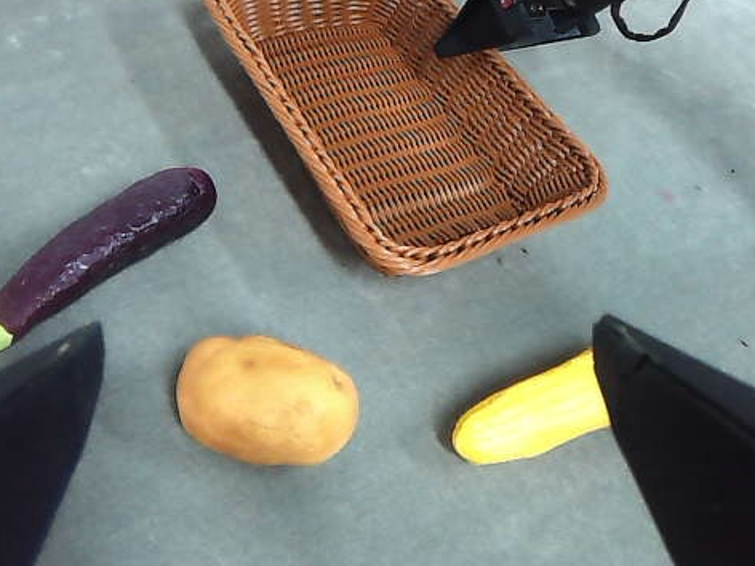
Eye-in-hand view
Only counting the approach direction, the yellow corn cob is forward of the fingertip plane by 21.8 centimetres.
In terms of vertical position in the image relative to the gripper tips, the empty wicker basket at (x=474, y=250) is further up.
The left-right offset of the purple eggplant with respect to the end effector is 13.9 centimetres left.
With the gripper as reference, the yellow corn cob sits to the right.
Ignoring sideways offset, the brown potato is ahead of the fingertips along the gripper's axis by 17.6 centimetres.
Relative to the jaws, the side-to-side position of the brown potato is 4.0 centimetres left.
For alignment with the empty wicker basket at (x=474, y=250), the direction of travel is right.
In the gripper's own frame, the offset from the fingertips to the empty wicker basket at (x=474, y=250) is 7.3 centimetres right, 10.8 centimetres down and 27.6 centimetres forward.
